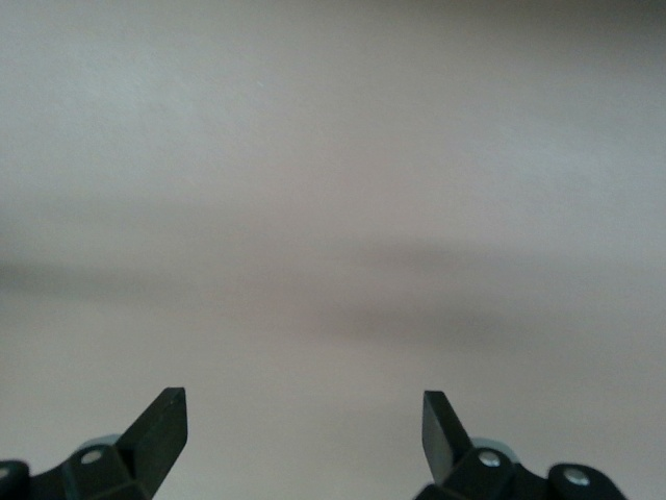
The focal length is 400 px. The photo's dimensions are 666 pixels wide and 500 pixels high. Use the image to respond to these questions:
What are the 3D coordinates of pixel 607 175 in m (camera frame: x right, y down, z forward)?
(0.324, -0.091, 0.476)

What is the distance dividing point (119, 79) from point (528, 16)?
0.45m

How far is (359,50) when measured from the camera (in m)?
0.43

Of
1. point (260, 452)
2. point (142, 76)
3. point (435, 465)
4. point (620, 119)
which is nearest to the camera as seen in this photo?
point (435, 465)

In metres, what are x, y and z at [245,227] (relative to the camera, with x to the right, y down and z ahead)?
(-0.105, -0.028, 0.470)

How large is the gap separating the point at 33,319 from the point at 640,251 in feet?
2.46

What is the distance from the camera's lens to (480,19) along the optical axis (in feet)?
1.42

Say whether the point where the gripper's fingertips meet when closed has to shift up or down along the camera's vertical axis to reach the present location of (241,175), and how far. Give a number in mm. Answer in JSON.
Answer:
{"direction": "up", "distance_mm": 146}

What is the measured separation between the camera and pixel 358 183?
0.47 m

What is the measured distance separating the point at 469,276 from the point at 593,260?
15.8 centimetres

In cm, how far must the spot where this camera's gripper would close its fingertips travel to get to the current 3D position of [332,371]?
36.3

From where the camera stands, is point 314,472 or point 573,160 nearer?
point 573,160

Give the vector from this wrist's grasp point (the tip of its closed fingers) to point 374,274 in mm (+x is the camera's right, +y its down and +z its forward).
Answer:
(57, -32, 326)

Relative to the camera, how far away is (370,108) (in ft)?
1.47

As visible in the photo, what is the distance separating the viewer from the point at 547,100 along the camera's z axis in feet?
1.49

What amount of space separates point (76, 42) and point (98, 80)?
0.136 feet

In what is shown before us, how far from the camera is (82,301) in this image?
1.568ft

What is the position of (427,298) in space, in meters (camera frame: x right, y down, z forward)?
(0.113, 0.058, 0.499)

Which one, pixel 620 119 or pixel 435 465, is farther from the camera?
pixel 620 119

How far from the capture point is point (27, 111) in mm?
430

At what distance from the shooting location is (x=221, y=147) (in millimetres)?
448

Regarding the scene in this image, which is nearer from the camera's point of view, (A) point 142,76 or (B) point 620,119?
(A) point 142,76

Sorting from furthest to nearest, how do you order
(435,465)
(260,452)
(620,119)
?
(260,452) → (620,119) → (435,465)

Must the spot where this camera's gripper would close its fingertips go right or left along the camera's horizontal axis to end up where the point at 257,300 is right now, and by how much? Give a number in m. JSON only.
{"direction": "left", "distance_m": 0.084}

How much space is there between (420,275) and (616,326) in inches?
10.72

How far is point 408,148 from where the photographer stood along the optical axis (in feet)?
1.50

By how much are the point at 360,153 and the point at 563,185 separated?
0.25m
